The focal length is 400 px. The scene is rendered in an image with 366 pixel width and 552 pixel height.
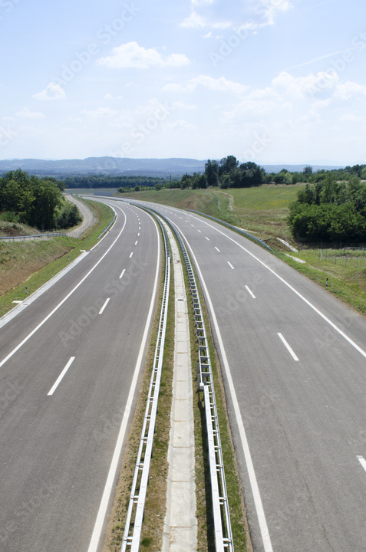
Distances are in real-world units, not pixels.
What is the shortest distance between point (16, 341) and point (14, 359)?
2045mm

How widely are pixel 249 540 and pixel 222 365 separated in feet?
24.7

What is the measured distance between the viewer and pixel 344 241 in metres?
51.6

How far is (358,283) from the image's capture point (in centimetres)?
2776

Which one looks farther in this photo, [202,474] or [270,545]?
[202,474]

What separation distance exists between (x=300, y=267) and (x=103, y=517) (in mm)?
25898

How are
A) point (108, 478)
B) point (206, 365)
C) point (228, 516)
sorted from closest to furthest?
point (228, 516) → point (108, 478) → point (206, 365)

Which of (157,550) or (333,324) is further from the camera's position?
(333,324)

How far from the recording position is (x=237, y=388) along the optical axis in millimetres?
13273

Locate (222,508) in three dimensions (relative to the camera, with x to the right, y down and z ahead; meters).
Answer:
(0.84, 5.01, 8.28)

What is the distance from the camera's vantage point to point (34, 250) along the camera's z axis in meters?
36.0

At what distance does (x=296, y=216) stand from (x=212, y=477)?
48.3 metres

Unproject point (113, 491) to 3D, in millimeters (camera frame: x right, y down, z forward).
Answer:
(-1613, 4997, 8839)

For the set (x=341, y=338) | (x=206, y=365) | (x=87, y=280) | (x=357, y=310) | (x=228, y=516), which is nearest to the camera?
(x=228, y=516)

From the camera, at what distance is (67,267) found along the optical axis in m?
32.2

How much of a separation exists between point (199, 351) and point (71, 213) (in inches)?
2650

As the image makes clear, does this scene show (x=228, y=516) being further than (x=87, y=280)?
No

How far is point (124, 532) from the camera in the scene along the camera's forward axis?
7169mm

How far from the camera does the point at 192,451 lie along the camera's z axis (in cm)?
1030

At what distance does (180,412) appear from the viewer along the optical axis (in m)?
12.1

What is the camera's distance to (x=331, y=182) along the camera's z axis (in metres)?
66.6

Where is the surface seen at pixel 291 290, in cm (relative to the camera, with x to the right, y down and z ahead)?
(666, 98, 2491)

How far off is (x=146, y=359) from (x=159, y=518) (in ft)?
24.9
